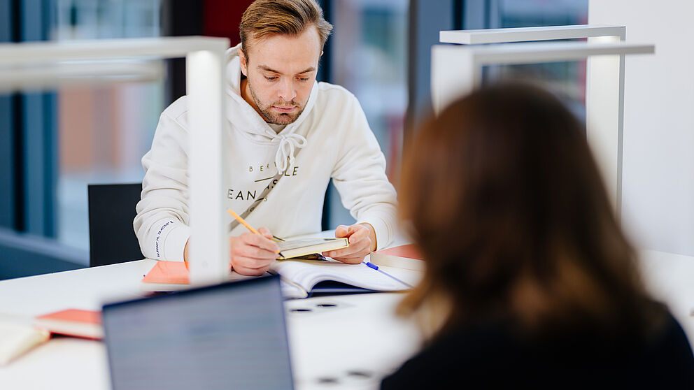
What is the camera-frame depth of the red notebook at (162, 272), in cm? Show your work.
Opposite edges: (142, 279), (189, 280)
Real span parallel to the image plane ≈ 6.7 cm
Span in pixels = sqrt((189 - 142)^2 + (280 - 279)^2) = 47 px
Focal length ≈ 1820 px
Distance from the camera = focal length * real span / span in pixels = 1820 * 6.7 / 47 = 259.4 cm
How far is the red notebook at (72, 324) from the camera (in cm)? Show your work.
Opposite edges: (35, 320), (102, 326)
Real span parallel to the image plane ≈ 8.8 cm
Span in pixels = sqrt((102 - 35)^2 + (326 - 320)^2) = 67 px
Distance from the camera = focal length * real span / span in pixels = 1820 * 8.8 / 67 = 239.0 cm
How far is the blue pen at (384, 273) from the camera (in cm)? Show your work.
Opposite edges: (363, 262), (412, 287)
Real span parallel to the image plane ≈ 8.3 cm
Span in pixels = sqrt((412 - 363)^2 + (287 - 262)^2) = 55 px
Distance from the camera = focal length * real span / span in pixels = 1820 * 8.3 / 55 = 274.7 cm
